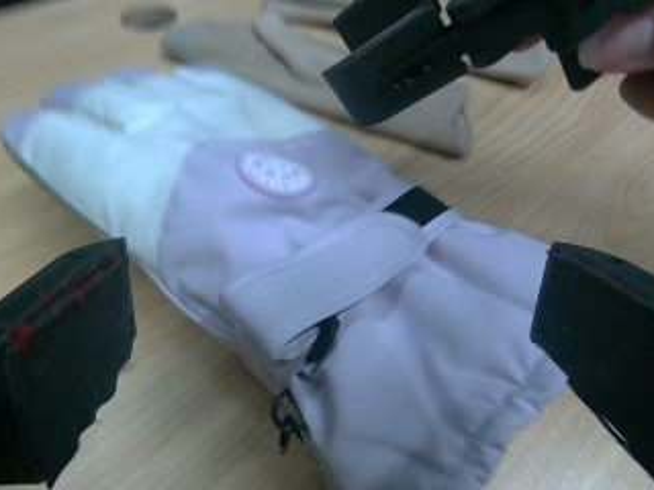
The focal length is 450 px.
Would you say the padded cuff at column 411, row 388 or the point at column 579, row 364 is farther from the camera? The padded cuff at column 411, row 388 lies farther out.
